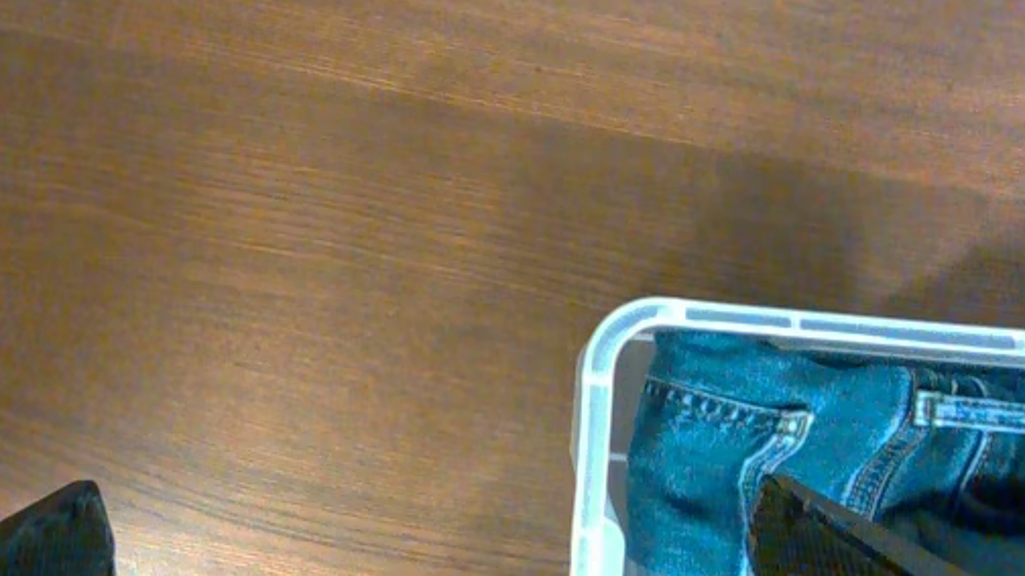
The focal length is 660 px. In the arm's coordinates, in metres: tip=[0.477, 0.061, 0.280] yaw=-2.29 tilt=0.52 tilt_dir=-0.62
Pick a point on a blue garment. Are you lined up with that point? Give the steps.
Blue garment: pixel (895, 434)
Where the gripper would land: (458, 370)
Error right in the picture ≈ 0.177 m
Error up in the picture ≈ -0.015 m
Picture right, in the arm's axes = (cos(yaw), sin(yaw)) = (cos(-2.29), sin(-2.29)) = (-0.659, -0.752)
Picture up, in the arm's axes = (-sin(yaw), cos(yaw)) = (0.752, -0.659)
Move = error right × picture right + error up × picture up = 0.177 × (-0.659, -0.752) + (-0.015) × (0.752, -0.659) = (-0.128, -0.123) m
Target = tip + move = (0.477, 0.061) + (-0.128, -0.123) = (0.349, -0.062) m
Distance to move = √((-0.128)² + (-0.123)²) = 0.178 m
Lined up (within 0.02 m)? 0.178 ≥ 0.02, so no
